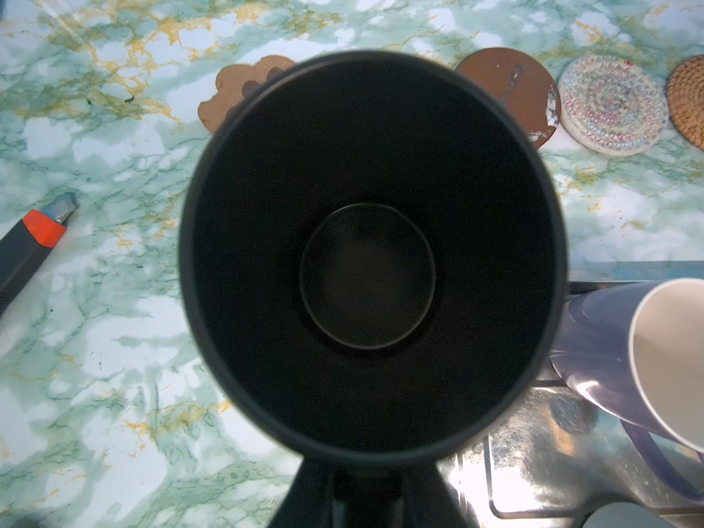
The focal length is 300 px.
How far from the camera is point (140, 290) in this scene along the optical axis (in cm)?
26.5

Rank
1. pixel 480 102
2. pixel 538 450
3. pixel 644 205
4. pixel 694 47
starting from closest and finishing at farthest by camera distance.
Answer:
pixel 480 102
pixel 538 450
pixel 644 205
pixel 694 47

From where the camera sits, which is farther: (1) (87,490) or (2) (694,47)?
(2) (694,47)

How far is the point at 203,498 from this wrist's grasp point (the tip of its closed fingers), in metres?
0.218

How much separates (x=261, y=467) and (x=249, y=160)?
0.242 metres

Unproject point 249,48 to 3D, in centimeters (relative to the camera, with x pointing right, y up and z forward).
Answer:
(-10.5, 20.9, 29.8)

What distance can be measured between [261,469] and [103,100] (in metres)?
0.350

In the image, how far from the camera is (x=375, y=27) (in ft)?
0.976

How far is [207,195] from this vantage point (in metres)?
0.065

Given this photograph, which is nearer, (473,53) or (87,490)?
(87,490)

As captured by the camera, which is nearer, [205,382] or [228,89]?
[205,382]

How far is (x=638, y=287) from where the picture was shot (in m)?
0.176

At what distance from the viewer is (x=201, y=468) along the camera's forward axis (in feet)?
0.794

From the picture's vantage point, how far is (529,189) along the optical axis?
65mm

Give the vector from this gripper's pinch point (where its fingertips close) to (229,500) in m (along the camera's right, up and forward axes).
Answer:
(-0.095, -0.120, 0.141)

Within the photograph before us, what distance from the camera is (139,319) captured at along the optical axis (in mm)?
261

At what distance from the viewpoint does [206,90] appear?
292 millimetres

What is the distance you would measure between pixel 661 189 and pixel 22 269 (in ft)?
1.871

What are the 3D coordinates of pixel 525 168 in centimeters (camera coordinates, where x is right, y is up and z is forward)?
(3.9, 2.0, 6.4)

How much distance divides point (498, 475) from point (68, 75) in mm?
519

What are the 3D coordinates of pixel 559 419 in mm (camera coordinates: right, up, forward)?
(167, -116, 236)

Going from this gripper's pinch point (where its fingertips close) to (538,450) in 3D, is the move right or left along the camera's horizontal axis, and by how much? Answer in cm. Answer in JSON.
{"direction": "right", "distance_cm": 14.3}

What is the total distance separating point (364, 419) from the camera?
7.6 cm

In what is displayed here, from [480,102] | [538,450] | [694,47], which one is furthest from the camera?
[694,47]

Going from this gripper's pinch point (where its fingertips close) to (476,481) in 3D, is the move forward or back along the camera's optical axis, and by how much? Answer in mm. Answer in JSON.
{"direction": "forward", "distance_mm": 136}

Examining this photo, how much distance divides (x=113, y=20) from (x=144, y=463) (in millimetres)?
398

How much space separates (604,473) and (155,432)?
1.148ft
